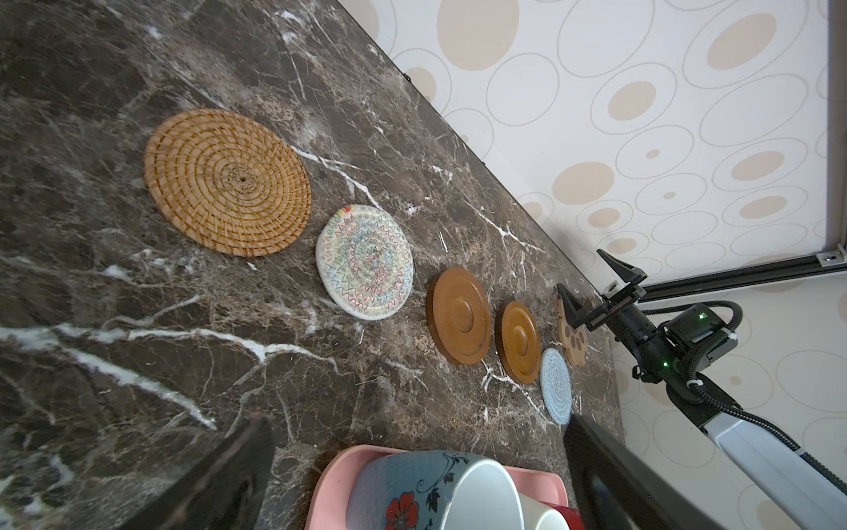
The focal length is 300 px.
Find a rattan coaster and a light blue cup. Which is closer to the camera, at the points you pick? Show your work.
Rattan coaster: at (225, 175), depth ≈ 21.3 cm
Light blue cup: at (421, 490), depth ≈ 16.7 cm
Compare the depths: 16.7 < 21.3
Closer: light blue cup
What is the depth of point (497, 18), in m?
0.380
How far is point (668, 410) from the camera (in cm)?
68.7
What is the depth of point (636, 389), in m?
0.744
